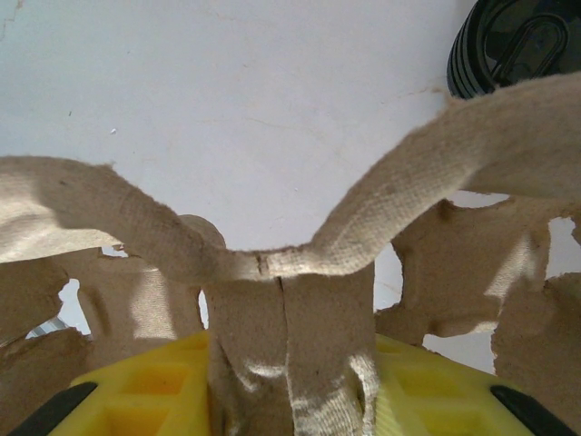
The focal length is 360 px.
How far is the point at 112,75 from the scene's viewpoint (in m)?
0.318

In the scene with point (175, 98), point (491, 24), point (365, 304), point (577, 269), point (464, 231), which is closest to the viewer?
point (365, 304)

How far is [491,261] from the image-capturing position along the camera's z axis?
93mm

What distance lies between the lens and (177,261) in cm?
6.0

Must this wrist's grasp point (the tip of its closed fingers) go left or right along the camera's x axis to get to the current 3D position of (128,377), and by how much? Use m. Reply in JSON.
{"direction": "left", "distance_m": 0.031}

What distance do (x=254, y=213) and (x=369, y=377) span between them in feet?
0.761

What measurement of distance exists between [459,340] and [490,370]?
0.029 metres

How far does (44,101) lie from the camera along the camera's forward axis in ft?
1.085

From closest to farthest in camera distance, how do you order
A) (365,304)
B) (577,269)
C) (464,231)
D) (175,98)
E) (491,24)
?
1. (365,304)
2. (464,231)
3. (491,24)
4. (577,269)
5. (175,98)

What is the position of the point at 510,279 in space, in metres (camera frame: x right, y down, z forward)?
(0.060, 0.017, 0.095)

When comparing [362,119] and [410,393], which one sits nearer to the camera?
[410,393]

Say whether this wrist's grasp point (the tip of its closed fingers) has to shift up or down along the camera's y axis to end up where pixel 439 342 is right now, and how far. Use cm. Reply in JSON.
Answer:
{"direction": "down", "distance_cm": 5.9}

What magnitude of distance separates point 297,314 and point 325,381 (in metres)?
0.013

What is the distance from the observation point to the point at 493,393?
0.061 meters

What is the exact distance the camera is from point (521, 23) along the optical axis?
0.210 m

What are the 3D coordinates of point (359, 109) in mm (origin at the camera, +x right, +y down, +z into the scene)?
(55, -84, 277)

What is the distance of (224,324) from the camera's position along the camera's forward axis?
0.216 feet

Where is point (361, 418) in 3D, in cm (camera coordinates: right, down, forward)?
(1.4, 3.7, 6.6)

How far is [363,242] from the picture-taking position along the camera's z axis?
5.9 centimetres

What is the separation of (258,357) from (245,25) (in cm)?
29.8

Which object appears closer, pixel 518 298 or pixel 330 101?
pixel 518 298

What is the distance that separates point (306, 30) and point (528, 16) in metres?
0.152

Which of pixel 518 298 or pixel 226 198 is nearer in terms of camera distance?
pixel 518 298

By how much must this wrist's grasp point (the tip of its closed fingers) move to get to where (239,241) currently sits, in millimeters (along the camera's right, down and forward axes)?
(-42, -15, 199)

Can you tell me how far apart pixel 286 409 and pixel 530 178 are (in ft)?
0.204

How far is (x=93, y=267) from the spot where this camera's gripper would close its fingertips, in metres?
0.059

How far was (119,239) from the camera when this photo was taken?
2.43 inches
